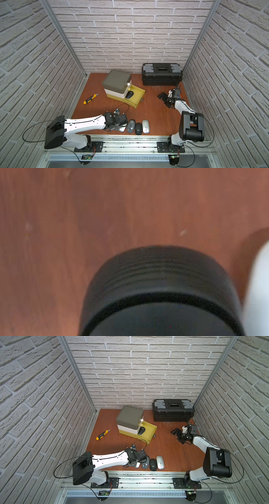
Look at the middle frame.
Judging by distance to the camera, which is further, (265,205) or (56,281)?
(56,281)

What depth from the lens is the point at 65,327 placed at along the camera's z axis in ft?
0.545

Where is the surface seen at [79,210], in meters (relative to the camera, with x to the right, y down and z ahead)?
(-0.036, -0.025, 0.164)

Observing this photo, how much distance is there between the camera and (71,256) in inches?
6.51

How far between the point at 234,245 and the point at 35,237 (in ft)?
0.455

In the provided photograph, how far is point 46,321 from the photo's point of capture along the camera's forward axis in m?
0.172

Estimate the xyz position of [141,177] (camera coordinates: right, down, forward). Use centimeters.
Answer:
(0.6, -4.2, 15.1)

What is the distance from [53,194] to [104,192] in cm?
3.8

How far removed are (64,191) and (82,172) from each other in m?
0.018

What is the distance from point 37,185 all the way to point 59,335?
0.335 feet

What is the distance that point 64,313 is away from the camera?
0.167 metres

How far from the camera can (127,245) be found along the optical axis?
0.152m

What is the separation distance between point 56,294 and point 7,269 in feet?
0.145

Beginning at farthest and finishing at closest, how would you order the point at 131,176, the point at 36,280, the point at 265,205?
the point at 36,280 > the point at 131,176 > the point at 265,205

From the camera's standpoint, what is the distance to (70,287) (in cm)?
16.5

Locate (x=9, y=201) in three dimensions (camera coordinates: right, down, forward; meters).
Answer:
(-0.089, -0.031, 0.183)

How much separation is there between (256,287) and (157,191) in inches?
3.20

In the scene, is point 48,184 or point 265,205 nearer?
point 265,205

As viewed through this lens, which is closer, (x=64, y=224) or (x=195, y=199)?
(x=195, y=199)

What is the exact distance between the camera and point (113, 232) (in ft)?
0.511

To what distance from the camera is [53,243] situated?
0.170 metres

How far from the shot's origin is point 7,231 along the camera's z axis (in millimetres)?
183

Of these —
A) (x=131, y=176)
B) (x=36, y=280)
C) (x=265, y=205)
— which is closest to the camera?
(x=265, y=205)
